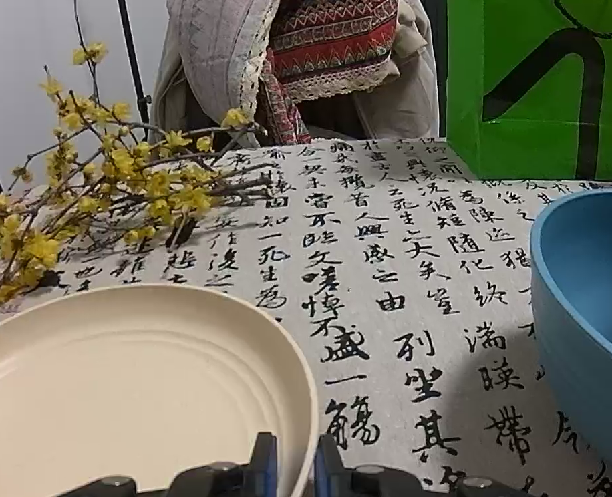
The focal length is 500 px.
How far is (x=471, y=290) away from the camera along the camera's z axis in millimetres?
272

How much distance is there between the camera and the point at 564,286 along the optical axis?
0.666 feet

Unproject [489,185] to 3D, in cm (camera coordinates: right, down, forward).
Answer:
(15.2, -5.6, 39.4)

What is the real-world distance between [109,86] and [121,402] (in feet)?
5.31

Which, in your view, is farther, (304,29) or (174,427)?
(304,29)

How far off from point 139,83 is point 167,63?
609 mm

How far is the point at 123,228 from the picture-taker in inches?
14.96

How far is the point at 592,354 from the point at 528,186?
29.7cm

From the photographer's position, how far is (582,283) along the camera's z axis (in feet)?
0.69

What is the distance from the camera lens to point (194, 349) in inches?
8.15

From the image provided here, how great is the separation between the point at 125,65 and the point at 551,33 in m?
1.49

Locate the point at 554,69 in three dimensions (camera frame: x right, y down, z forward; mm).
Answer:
(201, -154, 354)

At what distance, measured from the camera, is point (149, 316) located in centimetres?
22.2

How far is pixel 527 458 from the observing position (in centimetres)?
17.1

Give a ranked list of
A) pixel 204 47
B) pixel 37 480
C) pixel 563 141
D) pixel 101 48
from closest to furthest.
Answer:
pixel 37 480
pixel 101 48
pixel 563 141
pixel 204 47

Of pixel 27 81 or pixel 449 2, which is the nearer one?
pixel 449 2

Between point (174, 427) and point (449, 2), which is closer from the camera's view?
point (174, 427)

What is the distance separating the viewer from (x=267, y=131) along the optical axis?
0.75 metres

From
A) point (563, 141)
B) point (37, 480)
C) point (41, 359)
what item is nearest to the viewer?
point (37, 480)

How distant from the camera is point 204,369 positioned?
7.78 inches

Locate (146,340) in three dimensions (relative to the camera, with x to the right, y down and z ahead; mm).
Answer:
(-73, 41, 216)

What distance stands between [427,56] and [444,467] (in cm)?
97.8

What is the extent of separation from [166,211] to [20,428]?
19.0 cm
